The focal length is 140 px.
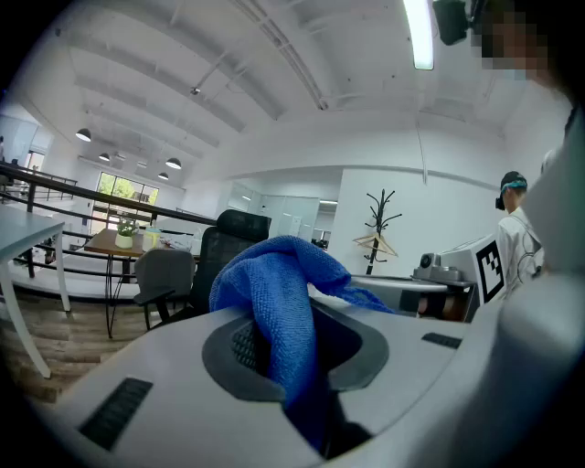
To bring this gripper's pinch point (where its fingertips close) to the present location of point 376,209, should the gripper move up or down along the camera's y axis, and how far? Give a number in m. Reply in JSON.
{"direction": "up", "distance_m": 0.316}

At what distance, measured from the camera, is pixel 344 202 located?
169.7cm

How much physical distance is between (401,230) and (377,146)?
1.12m

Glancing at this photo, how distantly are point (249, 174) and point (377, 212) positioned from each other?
2.62 m

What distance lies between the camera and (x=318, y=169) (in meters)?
2.02

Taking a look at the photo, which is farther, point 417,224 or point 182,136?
point 182,136

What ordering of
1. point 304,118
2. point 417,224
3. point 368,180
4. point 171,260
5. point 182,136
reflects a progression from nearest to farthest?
1. point 171,260
2. point 417,224
3. point 368,180
4. point 304,118
5. point 182,136

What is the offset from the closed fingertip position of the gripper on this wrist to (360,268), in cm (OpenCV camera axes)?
(79.4, 36.6, 136.2)

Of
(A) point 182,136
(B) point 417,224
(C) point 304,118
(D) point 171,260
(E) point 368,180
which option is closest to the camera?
(D) point 171,260

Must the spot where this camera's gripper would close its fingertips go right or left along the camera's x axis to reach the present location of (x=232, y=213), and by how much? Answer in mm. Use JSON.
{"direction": "left", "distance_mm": 398}

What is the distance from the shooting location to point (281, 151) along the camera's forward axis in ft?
7.84

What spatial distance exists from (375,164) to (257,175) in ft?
7.64

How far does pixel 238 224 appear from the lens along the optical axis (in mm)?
869

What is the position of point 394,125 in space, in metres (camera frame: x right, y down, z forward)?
(1.417, -1.466, 1.347)

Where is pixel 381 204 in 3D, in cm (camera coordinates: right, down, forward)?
(91.0, -28.1, 123.2)

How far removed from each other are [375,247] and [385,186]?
792 millimetres

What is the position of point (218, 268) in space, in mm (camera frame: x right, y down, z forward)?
(-465, 233, 816)

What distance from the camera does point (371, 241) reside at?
1.31 meters

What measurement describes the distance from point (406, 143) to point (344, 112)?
1167 mm

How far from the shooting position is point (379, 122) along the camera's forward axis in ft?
4.80

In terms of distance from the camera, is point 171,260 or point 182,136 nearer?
point 171,260

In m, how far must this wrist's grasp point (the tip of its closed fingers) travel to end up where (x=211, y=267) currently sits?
0.89

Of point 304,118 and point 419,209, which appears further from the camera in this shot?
point 304,118

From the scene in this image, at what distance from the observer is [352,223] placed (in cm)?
160.3

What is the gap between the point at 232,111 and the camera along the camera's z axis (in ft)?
8.60

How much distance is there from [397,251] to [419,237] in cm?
29.1

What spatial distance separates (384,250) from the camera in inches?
45.96
